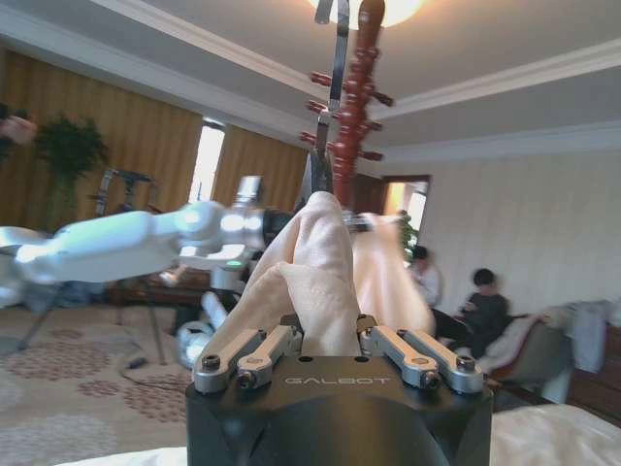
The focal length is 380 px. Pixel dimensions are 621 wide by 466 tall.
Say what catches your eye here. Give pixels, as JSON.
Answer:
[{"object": "clothes", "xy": [314, 276]}]

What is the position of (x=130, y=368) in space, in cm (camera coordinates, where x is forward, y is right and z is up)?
(235.5, -109.3, -83.2)

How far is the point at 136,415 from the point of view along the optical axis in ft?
6.170

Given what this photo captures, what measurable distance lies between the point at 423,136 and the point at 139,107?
336.9cm

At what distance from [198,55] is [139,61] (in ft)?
2.604

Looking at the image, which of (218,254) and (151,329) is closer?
(218,254)

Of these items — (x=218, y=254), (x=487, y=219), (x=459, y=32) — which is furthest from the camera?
(x=487, y=219)

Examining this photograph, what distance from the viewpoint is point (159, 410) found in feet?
6.430

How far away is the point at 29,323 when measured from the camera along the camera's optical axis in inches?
106.93

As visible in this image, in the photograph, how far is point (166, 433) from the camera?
177.5 cm

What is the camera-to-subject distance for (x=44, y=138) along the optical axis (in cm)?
371.3

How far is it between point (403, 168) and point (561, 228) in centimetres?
231.5

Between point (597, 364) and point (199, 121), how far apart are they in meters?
4.680

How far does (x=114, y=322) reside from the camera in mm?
3103

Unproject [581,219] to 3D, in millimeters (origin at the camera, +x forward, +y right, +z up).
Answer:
(3265, 2402, 135)

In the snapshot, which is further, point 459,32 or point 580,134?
point 580,134

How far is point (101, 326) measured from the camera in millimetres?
2939

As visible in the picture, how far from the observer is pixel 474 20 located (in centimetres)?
243.1
